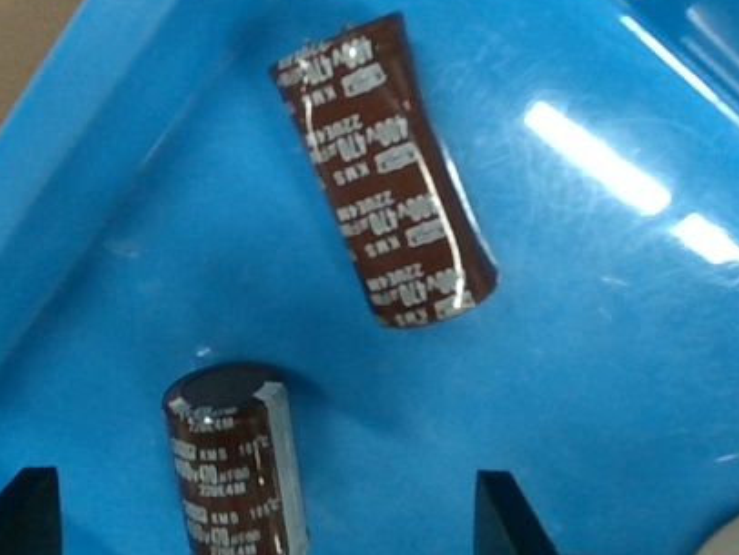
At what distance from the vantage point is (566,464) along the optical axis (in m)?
0.191

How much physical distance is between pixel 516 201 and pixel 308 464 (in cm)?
8.7

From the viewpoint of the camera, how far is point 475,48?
6.21 inches

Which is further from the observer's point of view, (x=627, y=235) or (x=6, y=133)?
(x=627, y=235)

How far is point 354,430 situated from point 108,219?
82mm

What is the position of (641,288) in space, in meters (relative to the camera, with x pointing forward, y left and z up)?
(0.176, -0.065, -0.002)

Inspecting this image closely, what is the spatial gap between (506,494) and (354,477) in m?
0.058

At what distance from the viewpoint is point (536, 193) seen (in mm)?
168

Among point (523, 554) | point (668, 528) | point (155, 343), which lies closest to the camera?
point (523, 554)

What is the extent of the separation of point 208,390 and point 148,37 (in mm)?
80

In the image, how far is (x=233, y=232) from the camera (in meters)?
0.168

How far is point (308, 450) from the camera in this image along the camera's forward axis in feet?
0.615

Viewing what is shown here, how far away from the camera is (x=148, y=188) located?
0.537 feet

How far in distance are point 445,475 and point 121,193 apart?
0.362ft

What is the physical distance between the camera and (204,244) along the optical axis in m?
0.169

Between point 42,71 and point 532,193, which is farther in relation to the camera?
point 532,193

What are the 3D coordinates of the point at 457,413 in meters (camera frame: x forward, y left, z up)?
(0.185, -0.022, -0.035)

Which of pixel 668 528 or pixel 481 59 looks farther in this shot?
pixel 668 528

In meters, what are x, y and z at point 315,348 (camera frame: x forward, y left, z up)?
(0.179, 0.014, -0.018)

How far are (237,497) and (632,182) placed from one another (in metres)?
0.116

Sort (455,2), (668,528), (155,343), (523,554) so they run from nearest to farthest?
(523,554), (455,2), (155,343), (668,528)

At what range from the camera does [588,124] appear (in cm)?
16.4

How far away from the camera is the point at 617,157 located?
6.55 inches
